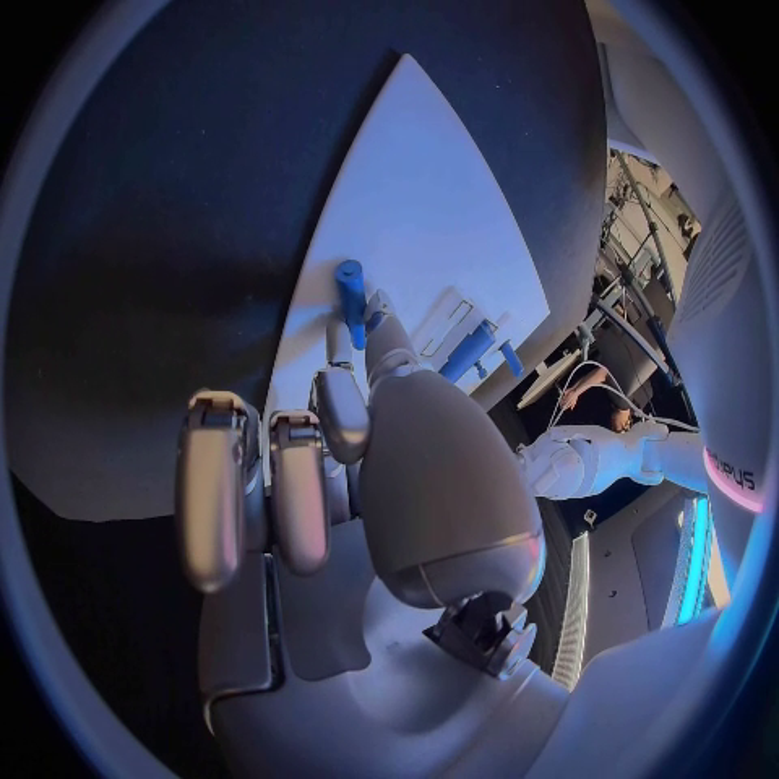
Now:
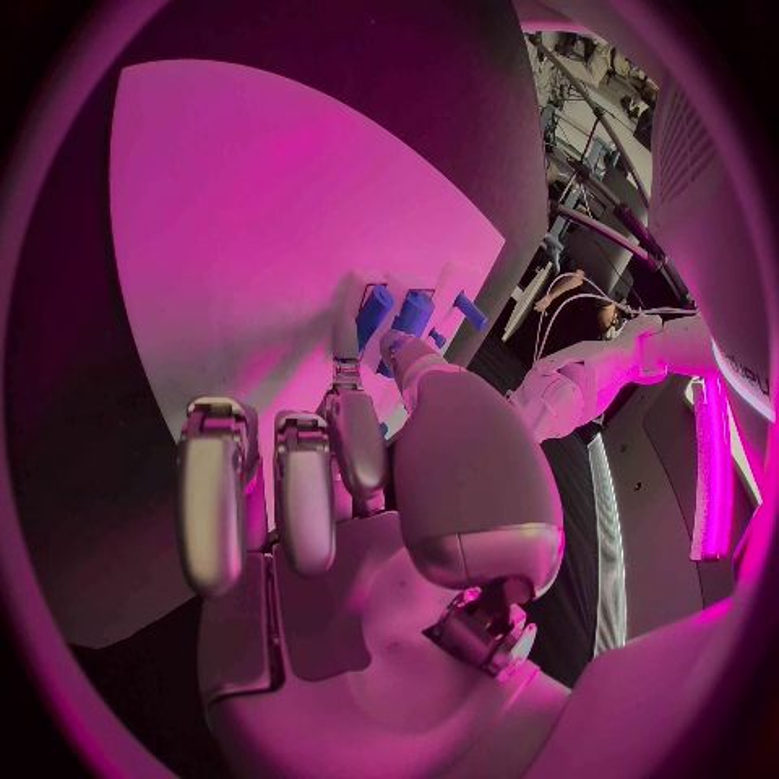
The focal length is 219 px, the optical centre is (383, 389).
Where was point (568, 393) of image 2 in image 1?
[573, 462]
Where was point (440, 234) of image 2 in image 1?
[510, 286]
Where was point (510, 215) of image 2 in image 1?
[559, 292]
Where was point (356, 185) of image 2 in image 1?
[480, 227]
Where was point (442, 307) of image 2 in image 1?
[491, 345]
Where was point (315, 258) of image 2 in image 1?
[440, 262]
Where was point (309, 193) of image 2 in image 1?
[456, 217]
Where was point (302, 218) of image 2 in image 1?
[446, 231]
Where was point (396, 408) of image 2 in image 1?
hidden
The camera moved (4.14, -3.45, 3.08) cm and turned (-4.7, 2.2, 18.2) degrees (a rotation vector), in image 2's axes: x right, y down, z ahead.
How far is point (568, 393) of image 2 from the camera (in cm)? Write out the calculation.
In image 1: (573, 462)
Lens distortion: too large to triangulate
Depth by eye ≈ 27.9 cm
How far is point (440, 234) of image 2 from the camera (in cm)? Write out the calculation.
In image 1: (510, 286)
Lens distortion: too large to triangulate
Depth by eye ≈ 15.6 cm
